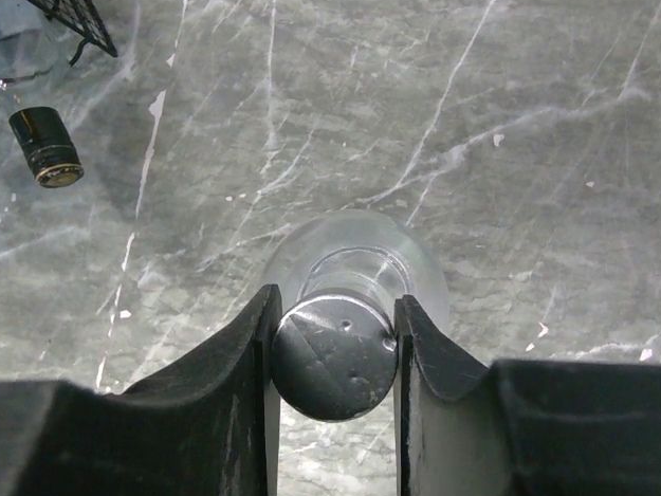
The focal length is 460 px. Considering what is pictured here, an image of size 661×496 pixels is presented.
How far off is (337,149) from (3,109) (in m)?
0.27

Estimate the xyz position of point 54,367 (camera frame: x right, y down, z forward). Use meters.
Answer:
(-0.217, 0.094, 0.375)

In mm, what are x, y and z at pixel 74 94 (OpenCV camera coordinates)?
(-201, -121, 373)

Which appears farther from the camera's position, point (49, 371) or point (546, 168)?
point (49, 371)

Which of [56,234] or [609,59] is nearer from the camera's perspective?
[609,59]

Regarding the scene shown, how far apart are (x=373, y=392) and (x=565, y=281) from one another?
0.884 ft

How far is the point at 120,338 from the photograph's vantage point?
369 mm

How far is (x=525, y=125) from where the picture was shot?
0.33 meters

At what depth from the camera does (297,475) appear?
35.4cm

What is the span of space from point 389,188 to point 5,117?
1.017ft

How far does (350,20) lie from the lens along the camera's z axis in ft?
1.14

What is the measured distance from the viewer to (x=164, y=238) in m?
0.36

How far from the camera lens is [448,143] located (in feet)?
1.12

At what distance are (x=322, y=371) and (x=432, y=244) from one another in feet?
0.78

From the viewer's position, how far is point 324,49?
35.1cm

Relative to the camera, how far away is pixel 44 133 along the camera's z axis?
0.31 m

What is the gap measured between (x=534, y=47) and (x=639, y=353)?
0.24m

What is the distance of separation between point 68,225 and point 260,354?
33.6 centimetres

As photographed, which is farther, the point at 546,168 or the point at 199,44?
the point at 199,44

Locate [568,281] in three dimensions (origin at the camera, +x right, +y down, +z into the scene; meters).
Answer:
(0.178, 0.025, 0.331)

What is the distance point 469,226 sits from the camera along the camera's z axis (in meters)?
0.34
